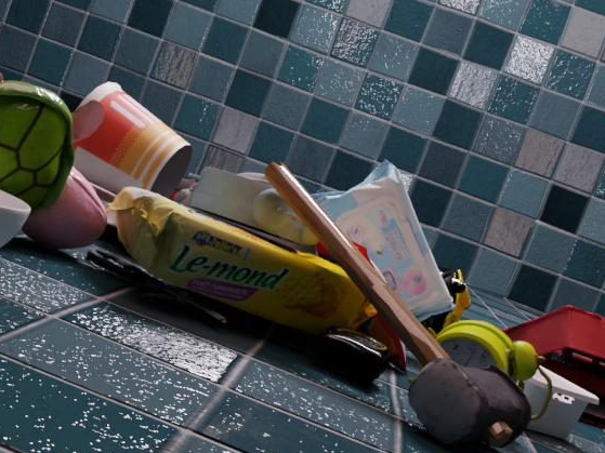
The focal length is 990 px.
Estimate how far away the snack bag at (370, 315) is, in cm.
100.8
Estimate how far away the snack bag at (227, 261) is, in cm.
92.5
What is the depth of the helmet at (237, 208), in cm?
113.5
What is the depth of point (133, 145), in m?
1.135
